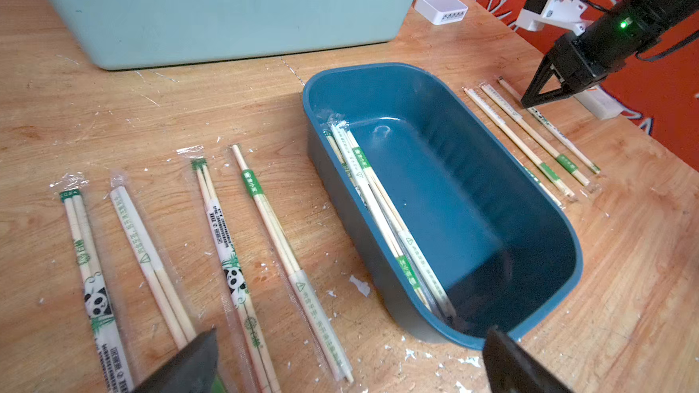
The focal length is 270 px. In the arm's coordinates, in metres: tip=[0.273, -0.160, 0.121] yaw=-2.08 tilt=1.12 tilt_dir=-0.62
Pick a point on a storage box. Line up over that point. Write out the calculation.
Storage box: at (144, 14)
Going straight down, the gripper lands at: (314, 372)
Offset right in the picture ~ -0.181 m
Offset up in the picture ~ 0.251 m
Picture right, in the arm's axes = (cos(yaw), sin(yaw)) = (cos(-2.08), sin(-2.08)) = (-0.487, -0.873)
Picture up, in the arm's axes = (-sin(yaw), cos(yaw)) = (0.873, -0.487)
Move = offset right * picture right + offset up * picture up = -0.181 * (-0.487, -0.873) + 0.251 * (0.873, -0.487) = (0.307, 0.036) m
New position = tip + move = (0.273, -0.160) + (0.307, 0.036) = (0.580, -0.124) m
Distance to move = sqrt(0.307**2 + 0.036**2) = 0.309 m
Lined up before moving (within 0.02 m)? 0.309 >= 0.02, so no
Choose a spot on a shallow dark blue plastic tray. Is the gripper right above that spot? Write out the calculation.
Shallow dark blue plastic tray: at (496, 236)
Going straight down, the gripper lands at: (314, 372)
Offset right in the picture ~ 0.172 m
Offset up in the picture ~ 0.110 m
Picture right, in the arm's axes = (cos(yaw), sin(yaw)) = (cos(-2.08), sin(-2.08)) = (-0.487, -0.873)
Picture up, in the arm's axes = (-sin(yaw), cos(yaw)) = (0.873, -0.487)
Move = offset right * picture right + offset up * picture up = 0.172 * (-0.487, -0.873) + 0.110 * (0.873, -0.487) = (0.012, -0.204) m
New position = tip + move = (0.273, -0.160) + (0.012, -0.204) = (0.285, -0.364) m
Distance to move = sqrt(0.012**2 + (-0.204)**2) = 0.204 m
Lined up (within 0.02 m)? 0.204 >= 0.02, so no
